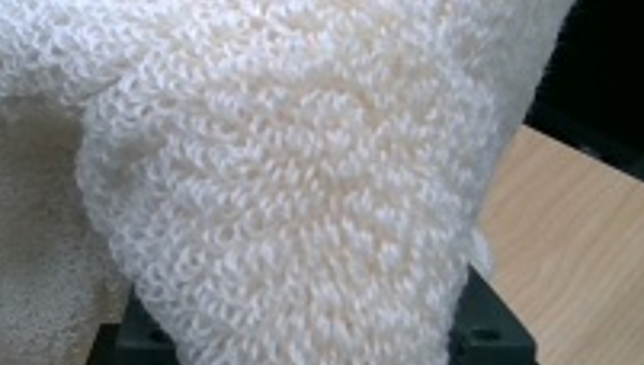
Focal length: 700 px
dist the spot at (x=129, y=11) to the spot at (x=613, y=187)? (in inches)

20.3

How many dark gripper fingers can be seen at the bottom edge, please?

Two

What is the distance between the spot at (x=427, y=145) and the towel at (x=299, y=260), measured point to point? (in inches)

0.7

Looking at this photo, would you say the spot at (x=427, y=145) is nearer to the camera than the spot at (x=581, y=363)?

Yes

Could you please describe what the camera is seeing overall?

A cream-white, looped terry fabric fills most of the view, bunched up close to the camera between dark gripper fingers at the bottom edge. A light wood-grain surface shows on the right, with a very dark area above it.

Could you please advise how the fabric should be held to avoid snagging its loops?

Gently, without dragging it

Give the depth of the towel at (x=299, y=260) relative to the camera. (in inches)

2.8

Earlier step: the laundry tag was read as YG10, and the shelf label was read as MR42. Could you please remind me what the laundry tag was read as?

The laundry tag was read as YG10.

